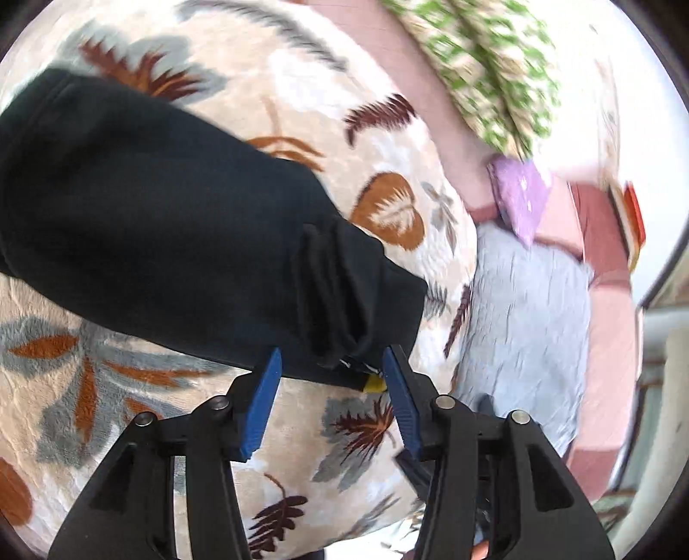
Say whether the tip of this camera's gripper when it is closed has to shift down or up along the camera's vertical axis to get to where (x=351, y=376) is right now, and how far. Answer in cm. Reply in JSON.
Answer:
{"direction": "down", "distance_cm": 5.4}

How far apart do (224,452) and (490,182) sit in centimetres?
62.3

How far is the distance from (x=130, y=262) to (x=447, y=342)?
1.567 feet

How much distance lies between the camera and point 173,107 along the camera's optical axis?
113 millimetres

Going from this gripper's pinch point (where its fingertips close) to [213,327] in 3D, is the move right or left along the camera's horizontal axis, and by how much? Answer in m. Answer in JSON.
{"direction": "left", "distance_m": 0.069}

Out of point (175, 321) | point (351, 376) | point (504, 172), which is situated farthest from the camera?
point (504, 172)

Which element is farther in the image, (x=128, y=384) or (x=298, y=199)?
(x=298, y=199)

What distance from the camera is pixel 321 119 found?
22.9cm

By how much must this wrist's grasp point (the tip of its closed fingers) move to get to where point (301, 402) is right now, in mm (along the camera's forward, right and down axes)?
(74, -25, 65)

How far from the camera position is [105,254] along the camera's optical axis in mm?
96

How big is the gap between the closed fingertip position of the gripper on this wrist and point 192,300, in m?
0.080

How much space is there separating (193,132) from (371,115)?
0.842 feet

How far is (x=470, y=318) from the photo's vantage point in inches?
20.82

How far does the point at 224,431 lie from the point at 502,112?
47.7cm

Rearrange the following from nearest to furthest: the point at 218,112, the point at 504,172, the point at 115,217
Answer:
the point at 115,217 < the point at 218,112 < the point at 504,172

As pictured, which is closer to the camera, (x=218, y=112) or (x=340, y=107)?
(x=218, y=112)

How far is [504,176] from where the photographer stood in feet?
1.398

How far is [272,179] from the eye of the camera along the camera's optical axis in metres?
0.165

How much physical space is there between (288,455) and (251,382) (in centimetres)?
14.3

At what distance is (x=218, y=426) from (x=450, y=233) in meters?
0.503

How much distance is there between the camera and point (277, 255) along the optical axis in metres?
0.165

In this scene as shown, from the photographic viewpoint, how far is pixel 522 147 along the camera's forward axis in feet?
0.930

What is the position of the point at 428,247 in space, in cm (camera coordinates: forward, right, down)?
(38.9, 14.9, -5.5)

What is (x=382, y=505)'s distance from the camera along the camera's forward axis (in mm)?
279

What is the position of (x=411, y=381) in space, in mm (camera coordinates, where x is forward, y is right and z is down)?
(91, 30, 37)

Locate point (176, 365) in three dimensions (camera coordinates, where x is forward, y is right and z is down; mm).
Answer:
(135, -93, 50)
